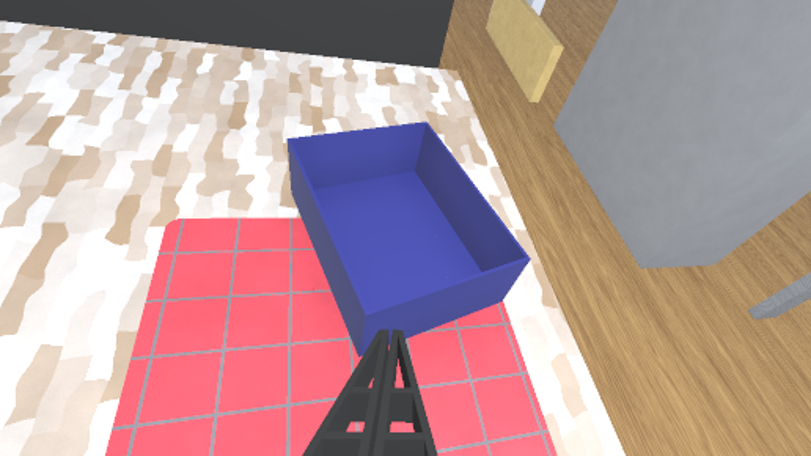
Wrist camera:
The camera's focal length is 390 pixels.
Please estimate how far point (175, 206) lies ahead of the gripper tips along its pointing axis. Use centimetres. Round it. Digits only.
26

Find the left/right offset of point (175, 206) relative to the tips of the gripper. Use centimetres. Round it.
23 to the left

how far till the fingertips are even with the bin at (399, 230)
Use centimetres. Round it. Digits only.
28

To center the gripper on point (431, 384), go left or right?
right

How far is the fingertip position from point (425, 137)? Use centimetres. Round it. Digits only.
34

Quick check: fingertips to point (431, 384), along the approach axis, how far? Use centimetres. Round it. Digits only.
15

